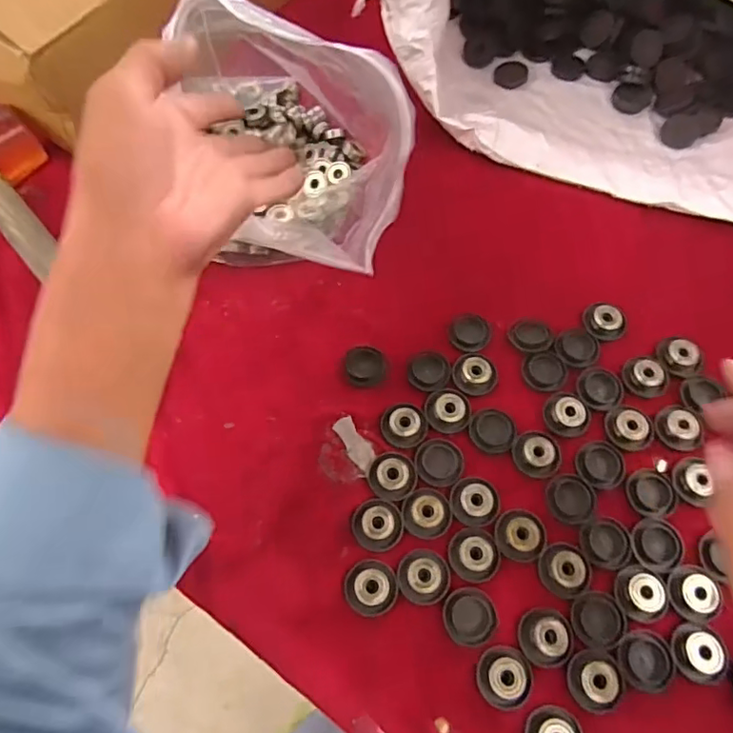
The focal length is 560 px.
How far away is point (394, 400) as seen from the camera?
41.6cm

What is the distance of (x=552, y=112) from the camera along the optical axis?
0.542 metres

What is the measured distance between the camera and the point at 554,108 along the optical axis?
1.792ft

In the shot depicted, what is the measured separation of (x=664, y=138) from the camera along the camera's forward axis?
0.522 metres

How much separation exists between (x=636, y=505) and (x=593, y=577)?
0.193 ft

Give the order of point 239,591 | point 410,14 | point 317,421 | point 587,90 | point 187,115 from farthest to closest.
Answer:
point 587,90 → point 410,14 → point 317,421 → point 239,591 → point 187,115

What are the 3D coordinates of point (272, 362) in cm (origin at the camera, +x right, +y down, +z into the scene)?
(-7.2, -0.3, 43.4)

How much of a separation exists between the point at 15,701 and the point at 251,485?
183 mm

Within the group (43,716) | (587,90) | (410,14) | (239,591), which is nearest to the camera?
(43,716)

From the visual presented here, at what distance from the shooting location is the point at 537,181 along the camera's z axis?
1.638 ft

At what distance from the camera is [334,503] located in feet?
1.266

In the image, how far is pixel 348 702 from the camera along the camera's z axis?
0.342m

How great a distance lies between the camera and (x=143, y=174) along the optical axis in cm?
25.3

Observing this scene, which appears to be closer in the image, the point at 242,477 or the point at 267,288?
the point at 242,477

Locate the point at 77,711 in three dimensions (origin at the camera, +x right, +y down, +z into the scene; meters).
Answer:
(-0.126, 0.151, 0.245)

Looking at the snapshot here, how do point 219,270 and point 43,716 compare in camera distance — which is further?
point 219,270

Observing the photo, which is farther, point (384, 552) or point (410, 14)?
point (410, 14)

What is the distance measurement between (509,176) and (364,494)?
312 millimetres

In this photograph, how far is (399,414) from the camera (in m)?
0.399

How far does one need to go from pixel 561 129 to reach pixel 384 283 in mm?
236

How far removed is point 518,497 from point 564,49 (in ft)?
1.541

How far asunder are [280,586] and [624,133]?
1.624 feet

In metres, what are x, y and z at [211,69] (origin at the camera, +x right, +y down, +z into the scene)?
(-0.120, -0.230, 0.436)
